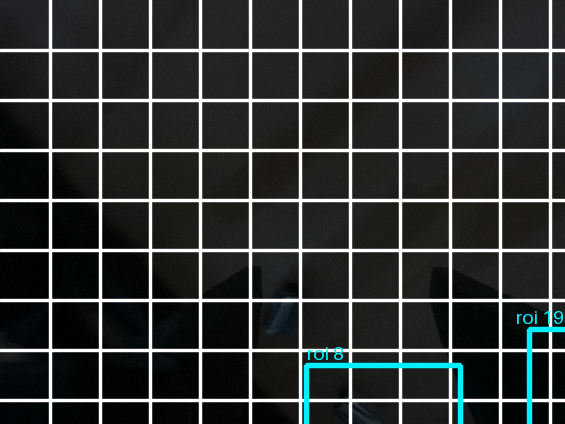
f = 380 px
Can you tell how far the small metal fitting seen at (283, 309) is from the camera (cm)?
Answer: 16 cm
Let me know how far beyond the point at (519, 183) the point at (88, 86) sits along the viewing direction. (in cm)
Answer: 5 cm
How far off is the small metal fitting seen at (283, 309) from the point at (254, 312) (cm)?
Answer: 7 cm
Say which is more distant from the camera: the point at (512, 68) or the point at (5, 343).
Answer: The point at (5, 343)
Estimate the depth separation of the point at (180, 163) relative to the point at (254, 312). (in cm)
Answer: 7 cm
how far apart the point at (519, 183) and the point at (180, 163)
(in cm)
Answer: 13 cm
